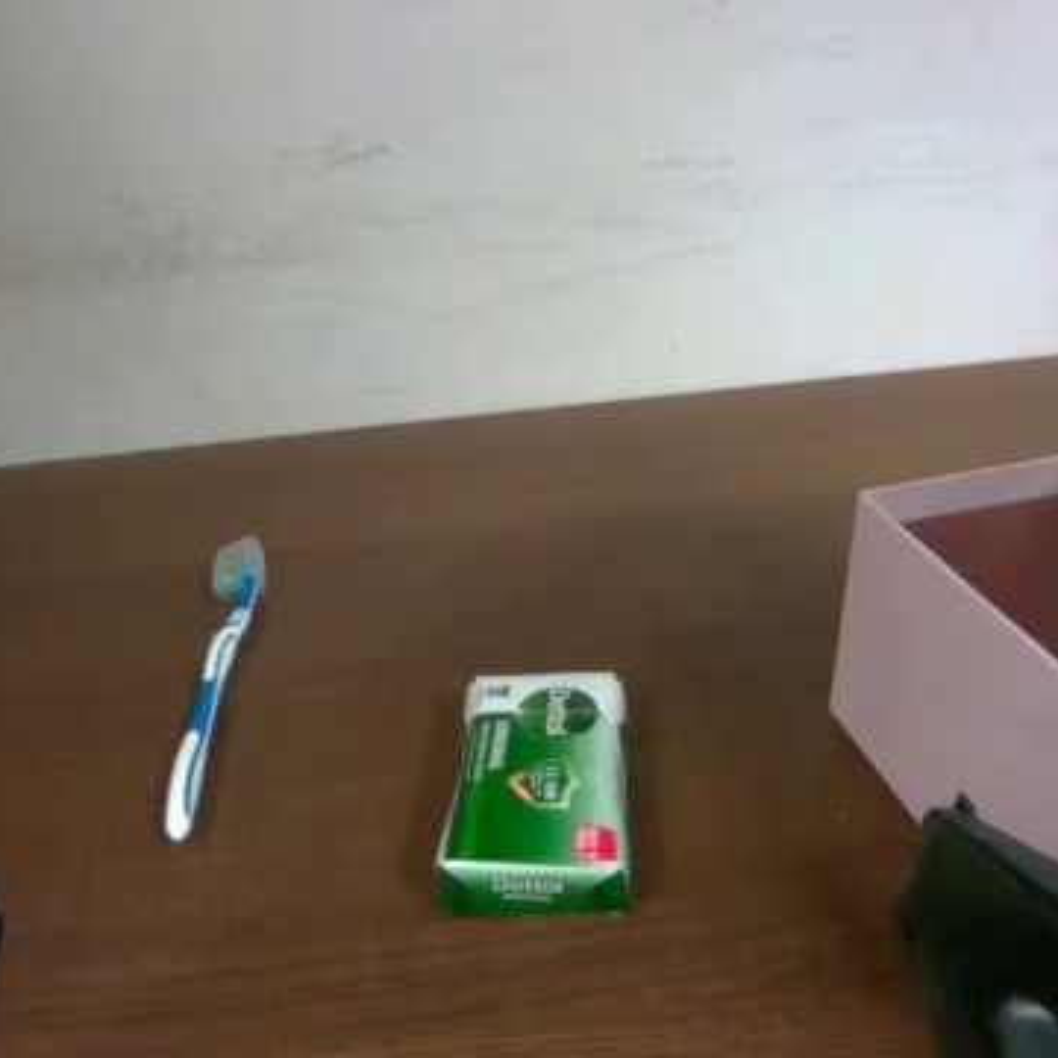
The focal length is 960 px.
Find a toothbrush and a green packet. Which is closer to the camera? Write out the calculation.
Toothbrush: pixel (239, 574), depth ≈ 46.3 cm
Green packet: pixel (533, 847), depth ≈ 27.9 cm
Compare the depths: 27.9 < 46.3
Answer: green packet
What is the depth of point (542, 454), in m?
0.565
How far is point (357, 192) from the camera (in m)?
0.556
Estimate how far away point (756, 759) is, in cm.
33.6
